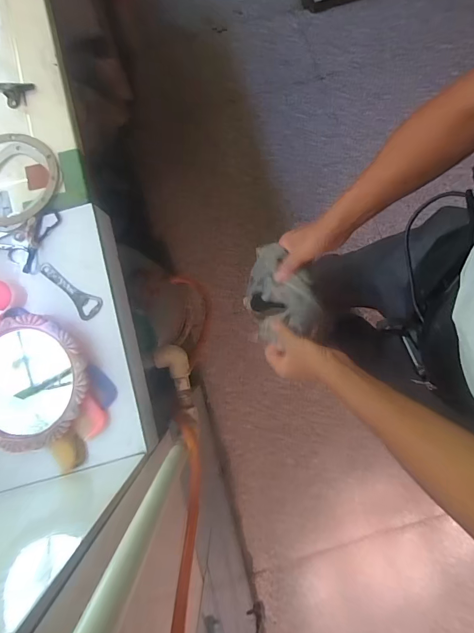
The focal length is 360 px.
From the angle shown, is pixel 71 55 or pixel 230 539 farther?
pixel 230 539

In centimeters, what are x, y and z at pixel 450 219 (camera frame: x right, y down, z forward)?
(27.2, -12.8, 45.8)

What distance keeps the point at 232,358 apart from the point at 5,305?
0.88 meters

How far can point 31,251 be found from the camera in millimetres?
507

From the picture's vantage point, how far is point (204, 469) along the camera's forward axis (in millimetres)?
1262

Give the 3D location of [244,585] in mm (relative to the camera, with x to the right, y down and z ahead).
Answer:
(19, 792, 1244)

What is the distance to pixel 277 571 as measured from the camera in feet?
4.22

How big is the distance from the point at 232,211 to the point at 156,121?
1.527ft

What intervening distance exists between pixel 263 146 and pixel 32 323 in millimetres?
1226

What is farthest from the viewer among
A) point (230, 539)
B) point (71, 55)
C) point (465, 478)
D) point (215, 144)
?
point (215, 144)

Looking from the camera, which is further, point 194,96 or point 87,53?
point 194,96

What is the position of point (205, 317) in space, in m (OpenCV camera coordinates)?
(-0.112, -0.008, 1.288)

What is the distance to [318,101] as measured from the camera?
1.37m

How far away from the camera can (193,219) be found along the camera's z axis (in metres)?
1.38

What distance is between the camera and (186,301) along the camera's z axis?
1282 mm

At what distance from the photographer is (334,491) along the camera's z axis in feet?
4.25

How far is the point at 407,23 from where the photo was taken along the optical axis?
4.511 ft

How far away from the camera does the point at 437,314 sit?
459 mm

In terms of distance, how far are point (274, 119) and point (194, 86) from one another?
34.6 cm

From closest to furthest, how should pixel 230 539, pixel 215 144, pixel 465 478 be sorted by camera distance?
pixel 465 478 < pixel 230 539 < pixel 215 144

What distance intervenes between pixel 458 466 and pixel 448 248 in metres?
0.25

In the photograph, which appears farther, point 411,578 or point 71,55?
point 411,578

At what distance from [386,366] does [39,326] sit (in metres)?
0.75
